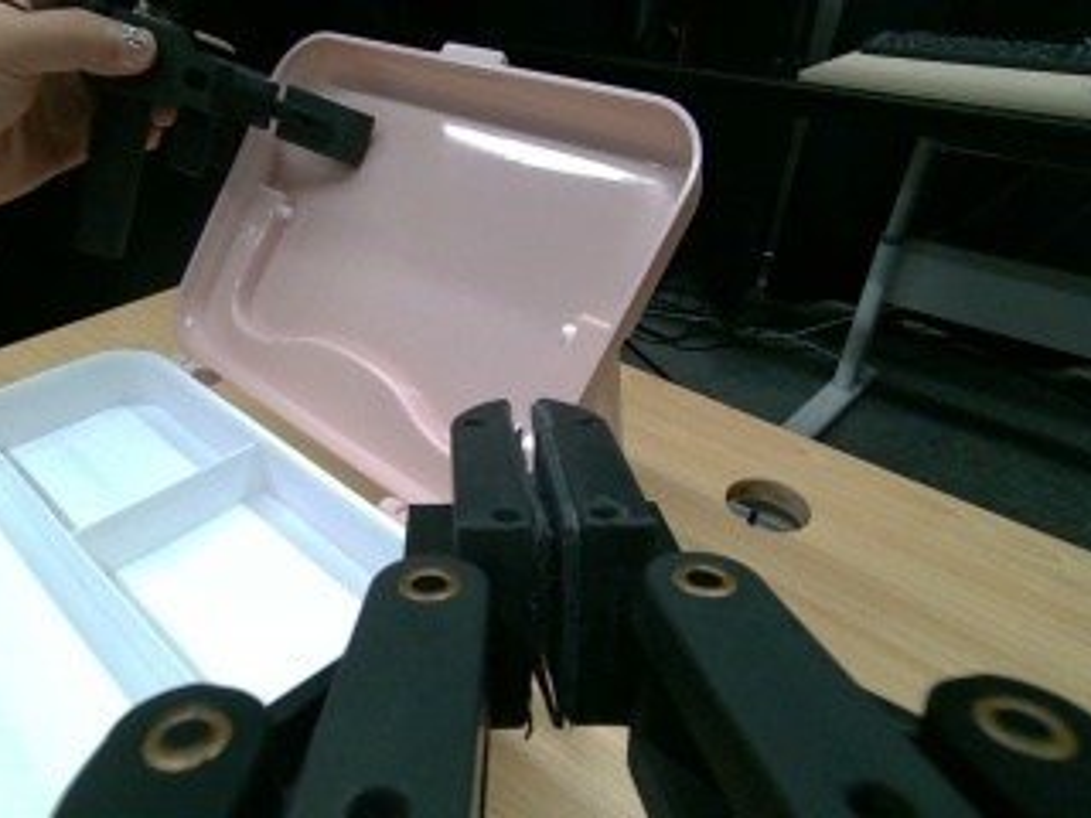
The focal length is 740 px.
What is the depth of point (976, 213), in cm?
170.7
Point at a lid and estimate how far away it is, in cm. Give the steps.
Location: (421, 284)
Endpoints: (341, 456), (515, 71)
Span in pixels = sqrt((515 - 341)^2 + (456 - 71)^2) = 422 px
True span ≈ 16.0 cm
Depth = focal length * true span / span in pixels = 740 * 16.0 / 422 = 28.1 cm
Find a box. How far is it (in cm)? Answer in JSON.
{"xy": [69, 550], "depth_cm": 24.7}
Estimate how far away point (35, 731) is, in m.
0.213
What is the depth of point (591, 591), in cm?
7.7
